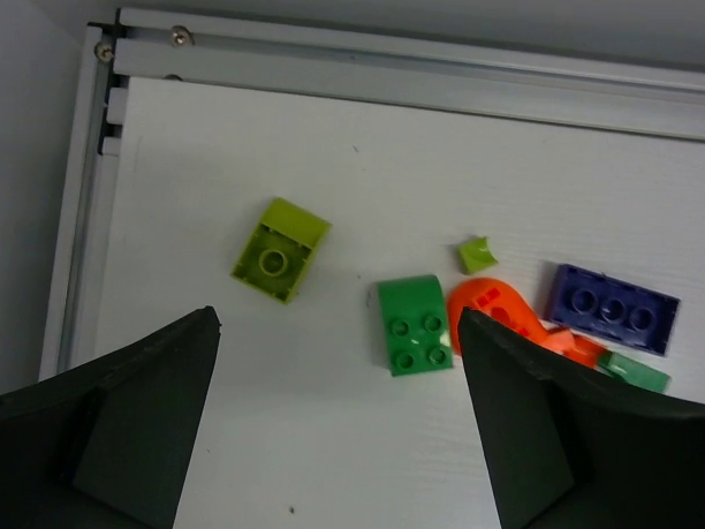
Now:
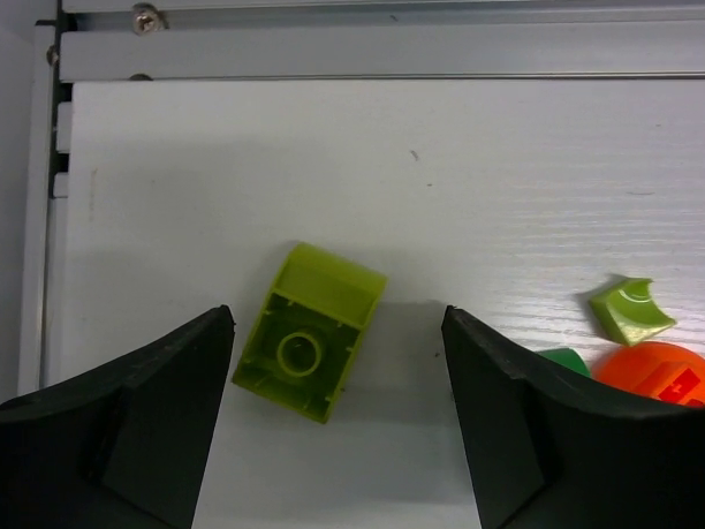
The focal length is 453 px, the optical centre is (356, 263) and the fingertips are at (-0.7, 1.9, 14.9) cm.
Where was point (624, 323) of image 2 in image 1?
[470, 261]
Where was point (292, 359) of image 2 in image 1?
[268, 264]
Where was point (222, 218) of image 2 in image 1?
[228, 176]
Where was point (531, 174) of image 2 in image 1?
[428, 169]
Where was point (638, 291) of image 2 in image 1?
[481, 243]
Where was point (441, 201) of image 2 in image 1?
[370, 179]
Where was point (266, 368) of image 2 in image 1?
[252, 269]
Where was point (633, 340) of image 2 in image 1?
[472, 272]
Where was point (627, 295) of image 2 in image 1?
[474, 246]
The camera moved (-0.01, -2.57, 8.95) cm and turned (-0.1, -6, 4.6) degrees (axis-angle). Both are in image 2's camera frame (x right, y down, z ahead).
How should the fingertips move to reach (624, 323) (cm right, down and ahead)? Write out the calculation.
Same point in image 1: (470, 261)
Lens distortion: small
Corrected for the turn = (470, 261) rotated by (0.1, 6, -4.6) degrees = (521, 249)
Shift in x = 521 − 624 = -103 px
Pixels from centre = 521 − 356 = 165 px
Depth = (focal length × move right − pixels from centre × move ahead) ÷ shift = (453 × (-0.01) − 165 × 8.95) ÷ (-103) = (-4.53 − 1476.75) ÷ (-103) = -1481.28 ÷ (-103) = 14.4 cm
Right of the camera = (x − centre x) × depth ÷ focal length = (624 − 356) × 14.4 ÷ 453 = 8.5 cm
Down from the camera = (y − centre y) × depth ÷ focal length = (323 − 263) × 14.4 ÷ 453 = 1.9 cm
Offset = (right, down, depth) − fingertips = (8.5, 1.9, 14.4) − (-0.7, 1.9, 14.9) = (9.2, 0.0, -0.5) cm
Between the fingers? no
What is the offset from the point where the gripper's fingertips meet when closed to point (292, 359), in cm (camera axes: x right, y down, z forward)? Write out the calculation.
Same point in image 1: (268, 264)
Lens distortion: small
Corrected for the turn = (268, 264) rotated by (0.1, 6, -4.6) degrees = (317, 268)
Shift in y = 268 − 359 = -91 px
Pixels from centre = 268 − 263 = 5 px
Depth = (focal length × move down − pixels from centre × move ahead) ÷ shift = (453 × (-2.57) − 5 × 8.95) ÷ (-91) = (-1164.21 − 44.75) ÷ (-91) = -1208.96 ÷ (-91) = 13.3 cm
Right of the camera = (x − centre x) × depth ÷ focal length = (292 − 356) × 13.3 ÷ 453 = -1.9 cm
Down from the camera = (y − centre y) × depth ÷ focal length = (359 − 263) × 13.3 ÷ 453 = 2.8 cm
Offset = (right, down, depth) − fingertips = (-1.9, 2.8, 13.3) − (-0.7, 1.9, 14.9) = (-1.2, 0.9, -1.6) cm
Between the fingers? yes
